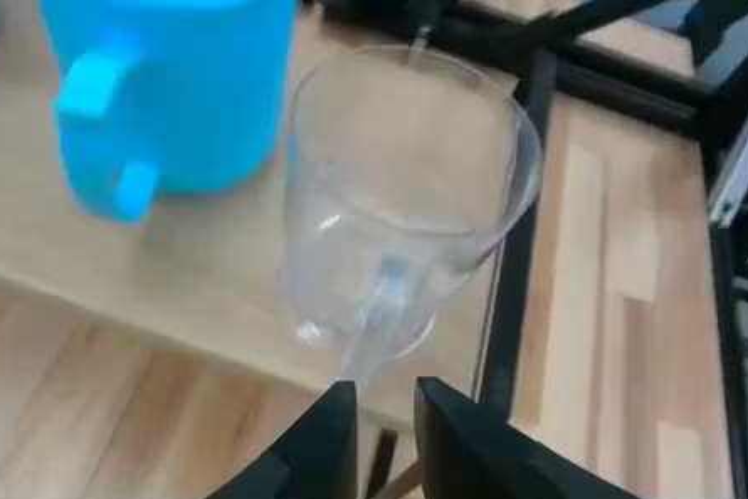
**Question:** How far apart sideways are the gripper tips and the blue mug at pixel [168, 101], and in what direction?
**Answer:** Left: 6.2 centimetres.

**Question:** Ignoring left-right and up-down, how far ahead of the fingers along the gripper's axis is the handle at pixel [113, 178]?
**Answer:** Approximately 8.0 centimetres.

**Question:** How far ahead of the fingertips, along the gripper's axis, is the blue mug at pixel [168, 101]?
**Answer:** Approximately 8.6 centimetres.

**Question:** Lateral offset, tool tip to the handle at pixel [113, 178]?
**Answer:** Left: 8.1 centimetres.

